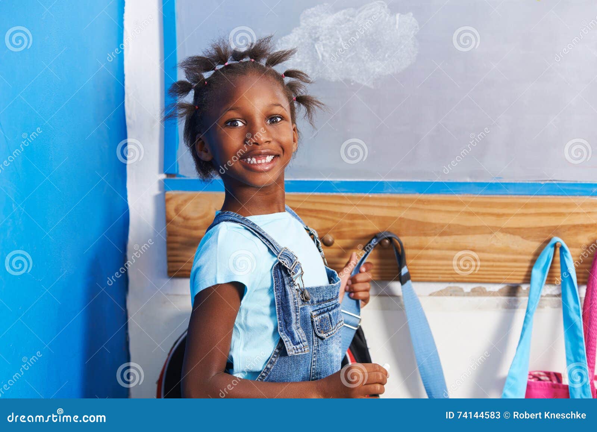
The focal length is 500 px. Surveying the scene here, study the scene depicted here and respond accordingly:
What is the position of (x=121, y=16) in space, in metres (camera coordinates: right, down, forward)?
(-0.39, -0.44, 1.11)

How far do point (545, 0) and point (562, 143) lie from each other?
311 mm

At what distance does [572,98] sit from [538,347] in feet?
1.84

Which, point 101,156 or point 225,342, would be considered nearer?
point 225,342

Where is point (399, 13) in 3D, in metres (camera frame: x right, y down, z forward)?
(0.22, -0.44, 1.10)

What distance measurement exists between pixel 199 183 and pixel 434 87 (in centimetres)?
56

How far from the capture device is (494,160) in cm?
112

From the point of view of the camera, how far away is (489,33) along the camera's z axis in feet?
3.60

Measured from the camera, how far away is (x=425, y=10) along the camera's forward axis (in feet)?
3.60

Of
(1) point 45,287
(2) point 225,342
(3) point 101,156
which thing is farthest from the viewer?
(3) point 101,156

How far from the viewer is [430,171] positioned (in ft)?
3.69

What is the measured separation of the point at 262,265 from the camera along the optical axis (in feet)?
2.37

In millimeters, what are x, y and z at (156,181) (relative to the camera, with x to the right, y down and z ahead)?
(-323, -79, 1145)

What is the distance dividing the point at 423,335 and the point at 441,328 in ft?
0.29

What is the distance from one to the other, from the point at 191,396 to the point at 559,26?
1050mm

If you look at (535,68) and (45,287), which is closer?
(45,287)

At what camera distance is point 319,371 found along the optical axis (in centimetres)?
78

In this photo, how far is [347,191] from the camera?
1127 mm

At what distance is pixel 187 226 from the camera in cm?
112

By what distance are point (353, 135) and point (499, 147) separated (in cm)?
33

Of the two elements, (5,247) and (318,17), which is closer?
(5,247)

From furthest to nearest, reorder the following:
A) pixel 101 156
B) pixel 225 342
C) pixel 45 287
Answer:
1. pixel 101 156
2. pixel 45 287
3. pixel 225 342

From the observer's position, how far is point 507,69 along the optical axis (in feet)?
3.61
